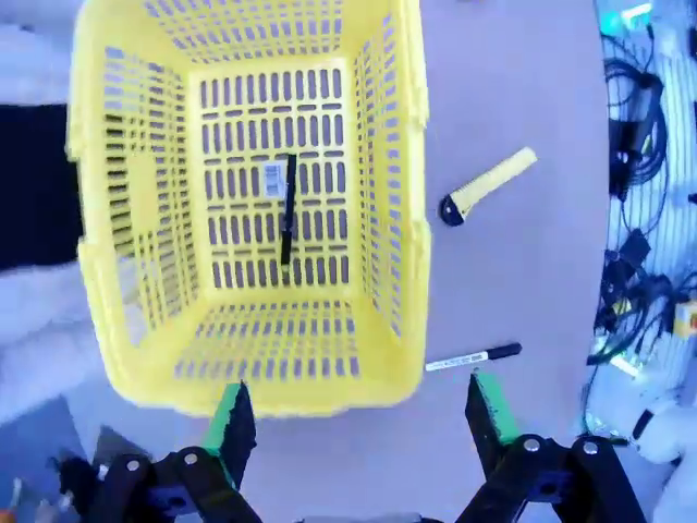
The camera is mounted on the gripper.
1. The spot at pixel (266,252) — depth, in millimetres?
449 millimetres from the camera.
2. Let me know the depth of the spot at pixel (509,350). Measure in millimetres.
Somewhere near 501 millimetres.
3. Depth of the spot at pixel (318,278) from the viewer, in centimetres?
Roughly 46.1 centimetres from the viewpoint.
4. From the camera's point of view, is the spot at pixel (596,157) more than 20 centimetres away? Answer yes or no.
Yes.
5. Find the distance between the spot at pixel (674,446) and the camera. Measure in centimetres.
45.5 centimetres, roughly.
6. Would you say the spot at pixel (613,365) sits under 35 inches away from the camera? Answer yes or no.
Yes.
